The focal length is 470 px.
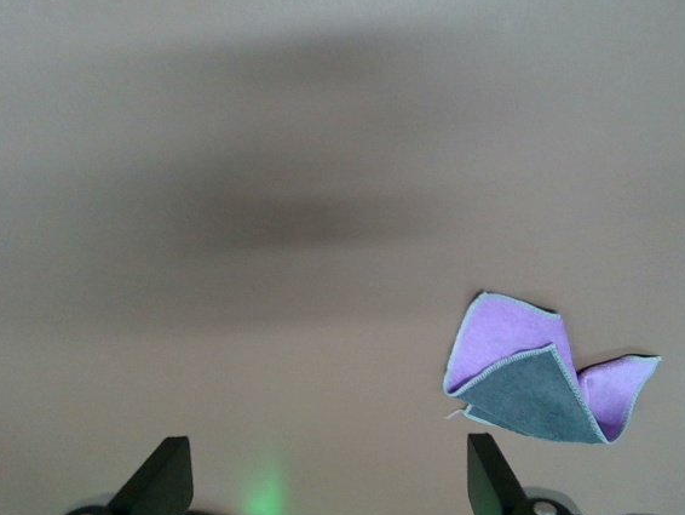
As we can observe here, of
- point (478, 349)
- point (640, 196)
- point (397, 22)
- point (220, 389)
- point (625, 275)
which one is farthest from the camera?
point (220, 389)

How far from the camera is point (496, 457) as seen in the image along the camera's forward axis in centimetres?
12.7

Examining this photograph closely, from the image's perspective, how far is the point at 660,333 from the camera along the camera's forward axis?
430 mm

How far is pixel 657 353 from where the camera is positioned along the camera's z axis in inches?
17.42

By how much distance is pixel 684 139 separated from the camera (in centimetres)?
34.0

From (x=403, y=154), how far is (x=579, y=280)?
0.197m

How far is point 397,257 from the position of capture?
0.406 metres

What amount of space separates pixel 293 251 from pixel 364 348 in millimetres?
124

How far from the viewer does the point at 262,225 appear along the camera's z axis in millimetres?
398

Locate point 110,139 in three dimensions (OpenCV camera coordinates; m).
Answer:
(-0.179, -0.090, 0.369)

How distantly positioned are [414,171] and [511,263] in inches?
4.78

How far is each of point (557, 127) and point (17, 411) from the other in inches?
24.29

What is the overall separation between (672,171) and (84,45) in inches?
17.54

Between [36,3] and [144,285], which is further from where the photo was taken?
[144,285]

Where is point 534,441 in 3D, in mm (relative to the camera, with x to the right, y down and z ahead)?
(218, 209, 516)

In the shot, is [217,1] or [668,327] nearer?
[217,1]

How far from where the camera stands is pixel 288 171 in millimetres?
373

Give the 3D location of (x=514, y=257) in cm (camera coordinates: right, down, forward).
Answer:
(14.9, 0.0, 39.9)

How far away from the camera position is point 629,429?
497 mm

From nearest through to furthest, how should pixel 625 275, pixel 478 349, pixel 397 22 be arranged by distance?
pixel 397 22
pixel 625 275
pixel 478 349

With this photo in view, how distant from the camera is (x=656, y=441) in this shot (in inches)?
19.85

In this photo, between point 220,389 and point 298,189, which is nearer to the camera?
point 298,189

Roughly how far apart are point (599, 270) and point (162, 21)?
396 mm
